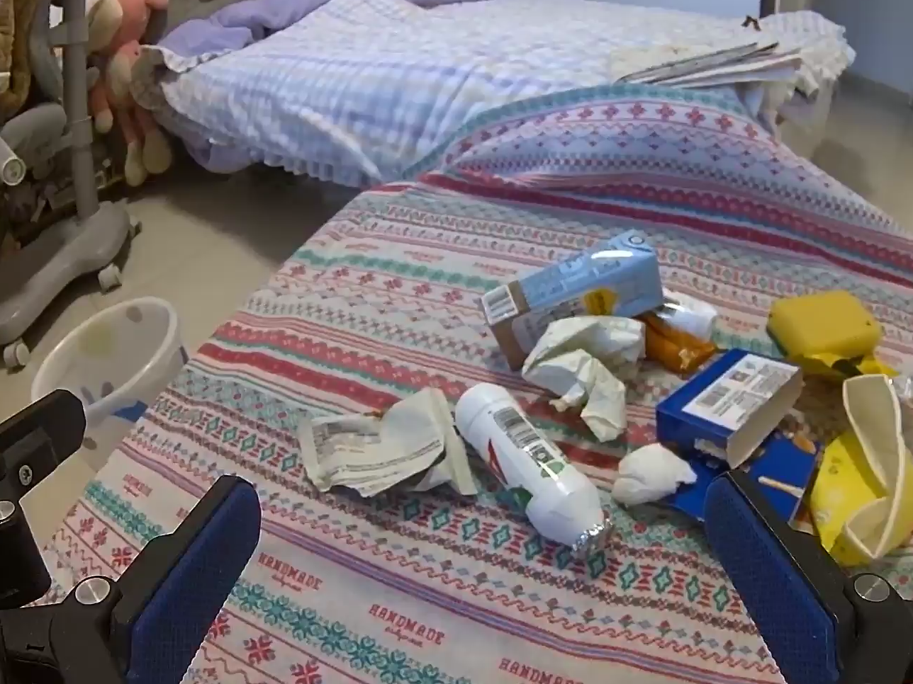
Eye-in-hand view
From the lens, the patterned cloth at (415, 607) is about 8.2 in away.
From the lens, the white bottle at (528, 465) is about 9.5 in away.
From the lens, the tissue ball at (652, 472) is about 9.3 in away.
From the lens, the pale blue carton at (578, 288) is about 11.8 in away.
